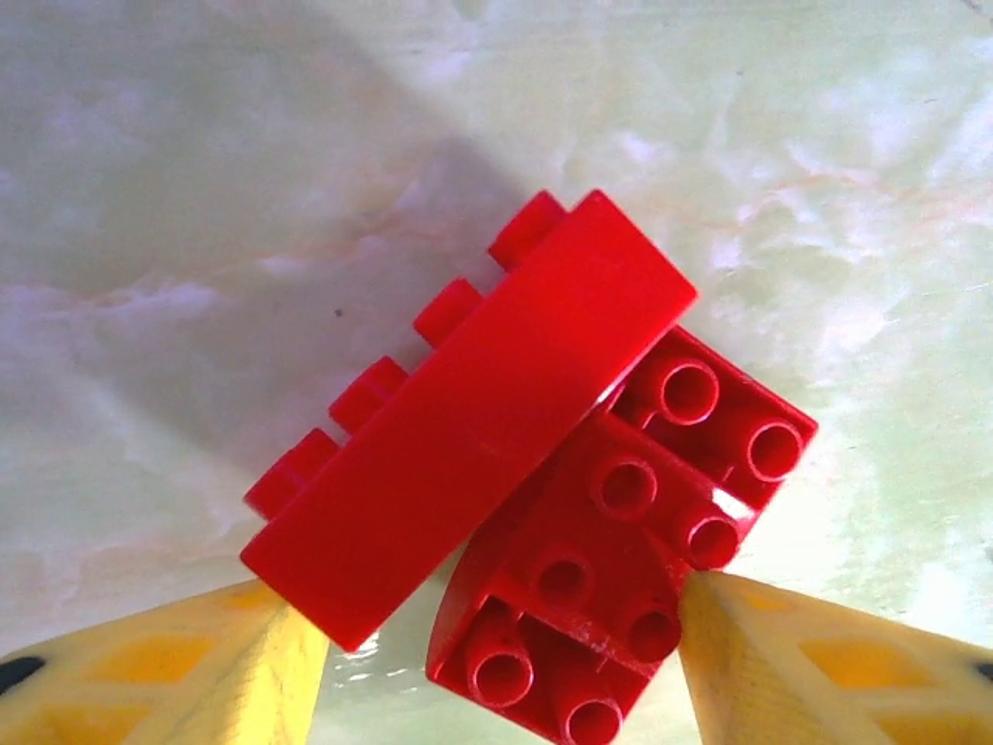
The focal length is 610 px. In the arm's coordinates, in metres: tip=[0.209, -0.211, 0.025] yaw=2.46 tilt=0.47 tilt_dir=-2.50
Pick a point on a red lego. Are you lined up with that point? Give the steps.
Red lego: pixel (450, 435)
Going straight down, the gripper lands at: (503, 562)
Offset right in the picture ≈ -0.008 m
Offset up in the picture ≈ 0.023 m
Picture right, in the arm's axes = (cos(yaw), sin(yaw)) = (cos(2.46), sin(2.46)) = (-0.777, 0.630)
Picture up, in the arm's axes = (-sin(yaw), cos(yaw)) = (-0.630, -0.777)
Move = offset right × picture right + offset up × picture up = -0.008 × (-0.777, 0.630) + 0.023 × (-0.630, -0.777) = (-0.008, -0.023) m
New position = tip + move = (0.209, -0.211) + (-0.008, -0.023) = (0.201, -0.234) m
Length of the move = √((-0.008)² + (-0.023)²) = 0.024 m
Lined up (within 0.02 m)? 0.024 ≥ 0.02, so no
